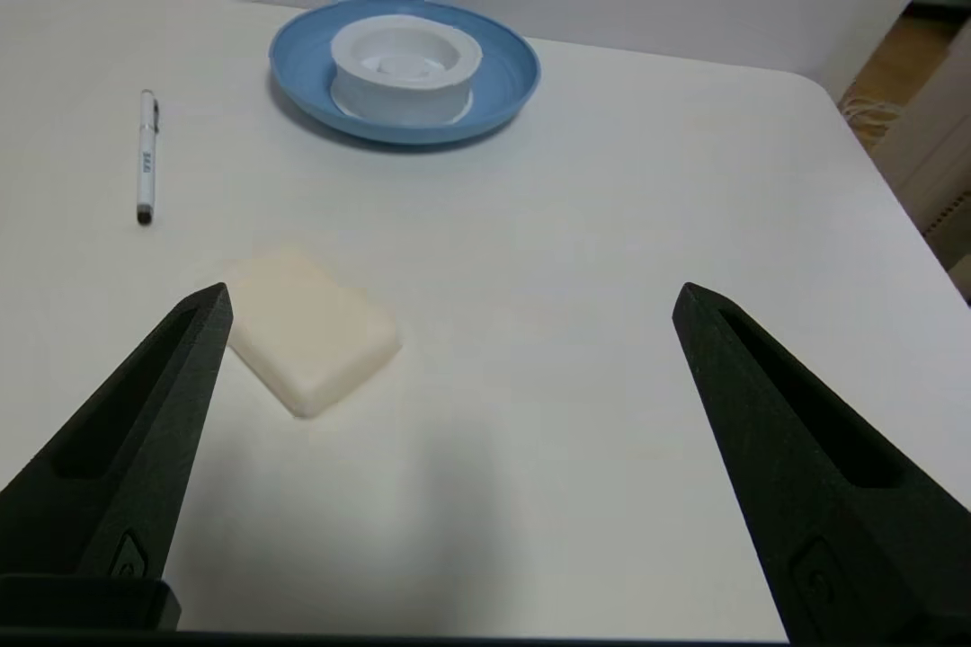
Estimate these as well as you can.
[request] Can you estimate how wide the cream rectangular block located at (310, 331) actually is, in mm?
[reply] 57 millimeters
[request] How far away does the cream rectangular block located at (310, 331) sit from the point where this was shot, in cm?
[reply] 26 centimeters
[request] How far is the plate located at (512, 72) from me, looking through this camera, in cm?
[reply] 45 centimeters
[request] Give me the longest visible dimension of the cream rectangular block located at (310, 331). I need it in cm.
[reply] 8 centimeters
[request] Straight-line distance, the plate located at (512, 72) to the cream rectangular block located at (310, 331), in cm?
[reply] 31 centimeters
